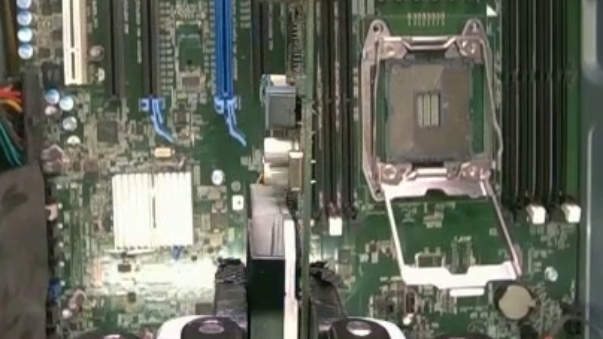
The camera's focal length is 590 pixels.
- Am I right that the square metal-framed CPU socket at pixel (429, 108) is wider than 0.04 m? Write 1 for yes and 0 for no.
- 1
